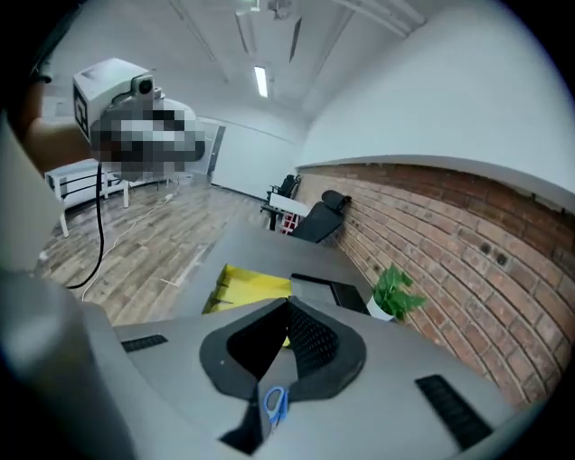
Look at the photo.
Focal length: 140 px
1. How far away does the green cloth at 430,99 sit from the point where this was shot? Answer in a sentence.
I don't see the green cloth anywhere in the frame.
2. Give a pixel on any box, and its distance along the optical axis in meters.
249,288, 0.393m
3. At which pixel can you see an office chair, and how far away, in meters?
323,217, 1.176m
